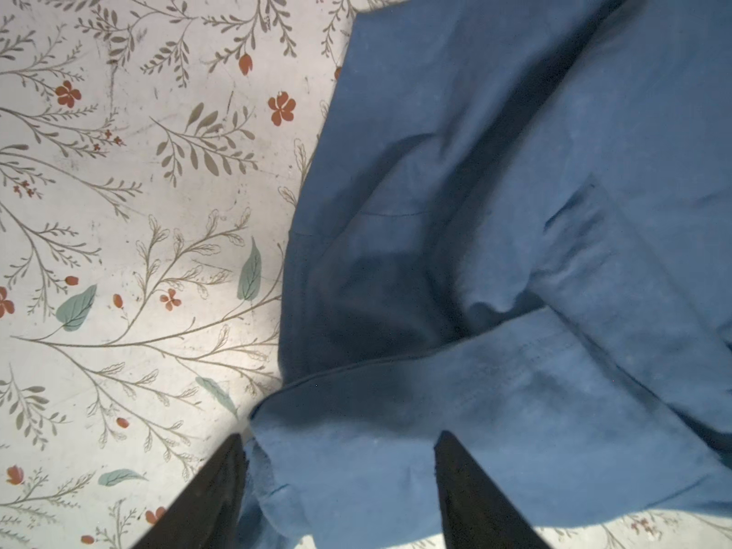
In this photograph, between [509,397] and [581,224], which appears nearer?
[509,397]

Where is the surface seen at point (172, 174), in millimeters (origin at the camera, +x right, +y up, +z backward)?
(-114, 55, -171)

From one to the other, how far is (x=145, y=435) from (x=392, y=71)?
250 mm

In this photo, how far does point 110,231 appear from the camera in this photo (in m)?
0.171

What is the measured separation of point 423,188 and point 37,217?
0.755 ft

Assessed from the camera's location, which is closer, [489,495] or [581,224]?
[489,495]

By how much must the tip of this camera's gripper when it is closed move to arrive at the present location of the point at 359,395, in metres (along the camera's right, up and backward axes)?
(0.007, 0.008, -0.024)

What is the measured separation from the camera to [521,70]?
0.162 metres

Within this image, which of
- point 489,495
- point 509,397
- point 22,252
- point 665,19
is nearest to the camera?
point 489,495

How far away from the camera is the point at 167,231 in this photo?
17.3cm

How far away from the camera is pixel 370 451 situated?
118mm

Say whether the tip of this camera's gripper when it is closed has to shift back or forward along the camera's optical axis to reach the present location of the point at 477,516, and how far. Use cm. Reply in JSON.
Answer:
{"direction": "back", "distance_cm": 2.4}

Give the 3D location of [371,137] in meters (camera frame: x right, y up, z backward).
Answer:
(0.002, 0.072, -0.175)

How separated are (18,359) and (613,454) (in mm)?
323

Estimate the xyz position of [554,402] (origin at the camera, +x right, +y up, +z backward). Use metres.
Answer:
(0.075, -0.048, -0.133)

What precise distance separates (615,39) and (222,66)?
0.190m

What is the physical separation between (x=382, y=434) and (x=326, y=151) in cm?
13.8

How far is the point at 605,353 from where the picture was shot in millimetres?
162

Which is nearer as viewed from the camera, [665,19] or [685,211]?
[665,19]

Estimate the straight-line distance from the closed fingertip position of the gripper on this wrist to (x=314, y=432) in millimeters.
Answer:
23

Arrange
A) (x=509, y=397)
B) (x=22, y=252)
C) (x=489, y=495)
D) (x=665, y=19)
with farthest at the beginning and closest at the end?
(x=22, y=252), (x=665, y=19), (x=509, y=397), (x=489, y=495)

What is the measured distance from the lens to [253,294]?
17.8 centimetres

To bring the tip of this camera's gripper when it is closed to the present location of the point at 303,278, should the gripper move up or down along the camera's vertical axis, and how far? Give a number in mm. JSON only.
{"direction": "up", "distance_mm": 49}

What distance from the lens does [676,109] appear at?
0.178 meters

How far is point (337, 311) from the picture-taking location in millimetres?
157

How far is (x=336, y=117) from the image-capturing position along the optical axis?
17.3 centimetres

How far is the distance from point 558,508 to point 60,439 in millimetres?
284
